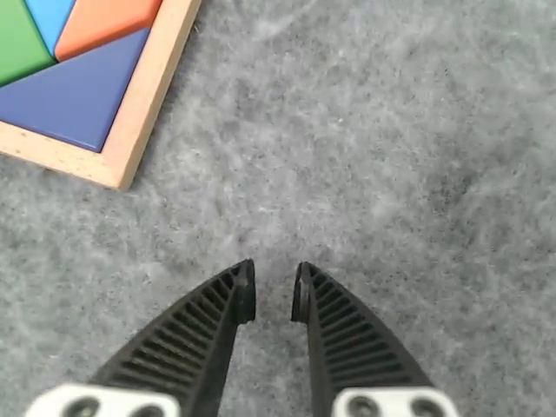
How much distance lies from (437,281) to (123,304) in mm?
109

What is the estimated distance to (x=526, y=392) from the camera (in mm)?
136

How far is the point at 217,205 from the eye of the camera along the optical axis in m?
0.139

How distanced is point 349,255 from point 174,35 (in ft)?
0.325

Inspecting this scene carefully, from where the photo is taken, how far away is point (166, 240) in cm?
13.7

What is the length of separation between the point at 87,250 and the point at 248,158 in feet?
0.209

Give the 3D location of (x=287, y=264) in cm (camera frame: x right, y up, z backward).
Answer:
(0.5, -2.1, -13.8)

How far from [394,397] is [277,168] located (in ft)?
0.282

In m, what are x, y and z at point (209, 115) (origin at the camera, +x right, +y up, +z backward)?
(-0.023, 0.032, -0.142)

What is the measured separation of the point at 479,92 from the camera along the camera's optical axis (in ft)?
0.490

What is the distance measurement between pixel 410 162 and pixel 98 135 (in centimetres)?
11.0

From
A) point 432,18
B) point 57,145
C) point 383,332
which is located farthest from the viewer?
point 432,18

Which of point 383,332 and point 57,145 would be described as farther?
point 57,145

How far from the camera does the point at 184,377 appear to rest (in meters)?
0.080

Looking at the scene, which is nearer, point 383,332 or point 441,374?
point 383,332

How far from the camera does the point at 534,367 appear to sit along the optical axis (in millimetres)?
137

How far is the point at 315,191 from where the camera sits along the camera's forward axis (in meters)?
0.142

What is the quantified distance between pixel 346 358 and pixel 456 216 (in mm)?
79

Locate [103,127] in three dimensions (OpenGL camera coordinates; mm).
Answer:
(-57, 26, -134)

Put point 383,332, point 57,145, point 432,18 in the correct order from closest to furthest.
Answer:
point 383,332, point 57,145, point 432,18

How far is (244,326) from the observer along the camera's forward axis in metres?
0.135

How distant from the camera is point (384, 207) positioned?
5.60 inches

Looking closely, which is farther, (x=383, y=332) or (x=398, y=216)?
(x=398, y=216)
